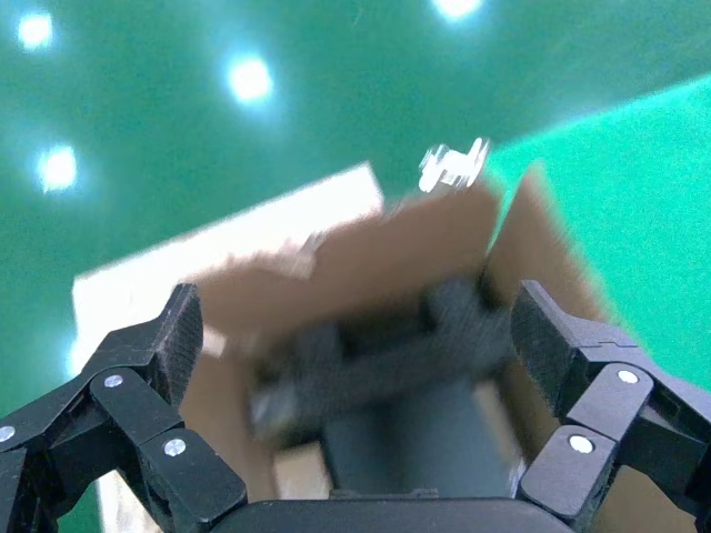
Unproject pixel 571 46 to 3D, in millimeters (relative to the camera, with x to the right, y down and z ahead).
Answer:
(235, -242, 545)

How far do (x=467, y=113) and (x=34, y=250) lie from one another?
50.2 centimetres

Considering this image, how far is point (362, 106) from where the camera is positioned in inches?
21.39

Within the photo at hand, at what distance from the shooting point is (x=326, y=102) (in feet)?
1.798

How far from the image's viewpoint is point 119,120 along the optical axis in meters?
0.560

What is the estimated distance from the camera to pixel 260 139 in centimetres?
54.0

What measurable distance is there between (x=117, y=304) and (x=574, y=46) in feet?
1.868

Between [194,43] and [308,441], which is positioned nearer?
[308,441]

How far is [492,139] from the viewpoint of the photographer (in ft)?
1.705

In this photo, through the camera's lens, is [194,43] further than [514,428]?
Yes

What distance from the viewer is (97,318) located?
0.493 metres

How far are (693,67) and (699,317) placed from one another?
0.269 metres

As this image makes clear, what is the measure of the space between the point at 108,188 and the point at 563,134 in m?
0.498

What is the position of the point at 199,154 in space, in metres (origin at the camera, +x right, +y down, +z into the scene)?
(-0.178, -0.127, 0.540)

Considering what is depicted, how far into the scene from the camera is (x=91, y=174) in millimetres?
541

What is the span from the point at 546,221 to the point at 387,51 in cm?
36.9

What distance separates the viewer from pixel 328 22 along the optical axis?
0.576 m

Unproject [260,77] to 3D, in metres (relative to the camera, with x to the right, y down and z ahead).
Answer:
(-0.112, -0.222, 0.563)

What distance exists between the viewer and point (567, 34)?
0.549 meters

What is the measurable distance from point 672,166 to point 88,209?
0.616 meters
